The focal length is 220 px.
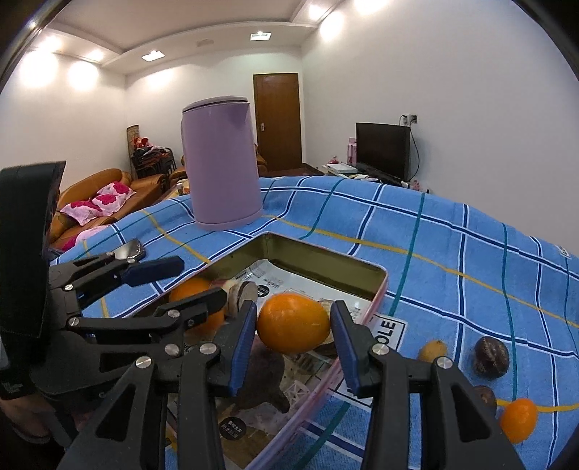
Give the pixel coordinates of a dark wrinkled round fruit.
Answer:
(491, 356)

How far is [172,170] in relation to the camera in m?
3.398

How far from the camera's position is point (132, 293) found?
0.227 m

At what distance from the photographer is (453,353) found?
0.466 ft

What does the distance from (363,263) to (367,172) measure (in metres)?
2.015

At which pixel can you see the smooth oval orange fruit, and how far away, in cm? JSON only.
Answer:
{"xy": [294, 323], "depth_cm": 10.6}

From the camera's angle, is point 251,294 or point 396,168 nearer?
point 251,294

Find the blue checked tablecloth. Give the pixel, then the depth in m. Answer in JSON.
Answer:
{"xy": [452, 253], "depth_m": 0.248}

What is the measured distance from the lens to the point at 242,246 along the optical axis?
233 millimetres

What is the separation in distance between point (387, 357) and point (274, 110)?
4.497m

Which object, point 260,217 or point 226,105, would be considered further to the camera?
point 260,217

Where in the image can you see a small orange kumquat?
(518, 419)

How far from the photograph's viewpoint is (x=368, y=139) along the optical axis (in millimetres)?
1800

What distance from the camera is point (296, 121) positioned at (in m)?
3.847

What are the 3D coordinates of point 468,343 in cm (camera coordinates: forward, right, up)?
(14.5, 16.6, -8.9)

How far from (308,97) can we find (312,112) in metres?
0.371

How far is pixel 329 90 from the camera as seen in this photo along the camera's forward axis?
252.4 centimetres

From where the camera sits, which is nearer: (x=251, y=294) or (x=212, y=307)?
(x=212, y=307)

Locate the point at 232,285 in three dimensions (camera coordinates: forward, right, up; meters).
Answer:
(0.190, -0.053, -0.033)

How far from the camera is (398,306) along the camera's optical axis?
202 millimetres

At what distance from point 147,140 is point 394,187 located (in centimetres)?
434.0
